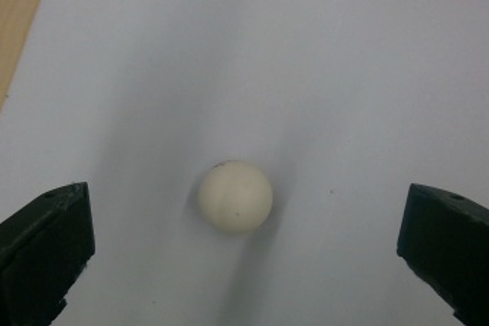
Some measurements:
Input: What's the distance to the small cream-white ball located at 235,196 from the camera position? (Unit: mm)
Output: 159 mm
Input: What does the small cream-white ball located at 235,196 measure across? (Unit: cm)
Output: 4.0 cm
